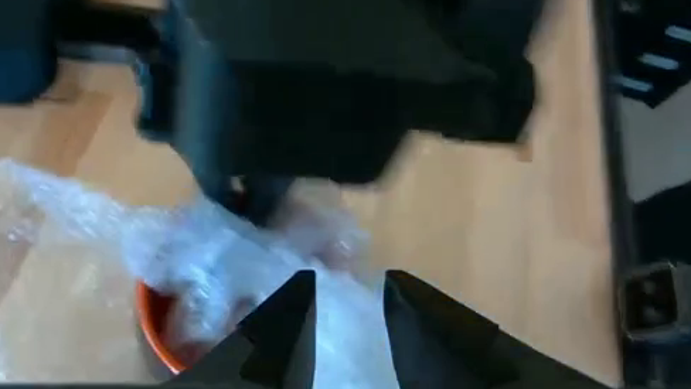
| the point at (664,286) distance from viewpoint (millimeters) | 291 |
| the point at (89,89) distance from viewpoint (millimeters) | 330 |
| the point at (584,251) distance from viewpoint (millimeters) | 347 |
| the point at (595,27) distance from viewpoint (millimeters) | 473 |
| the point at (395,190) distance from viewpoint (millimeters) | 342 |
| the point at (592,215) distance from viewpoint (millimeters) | 364 |
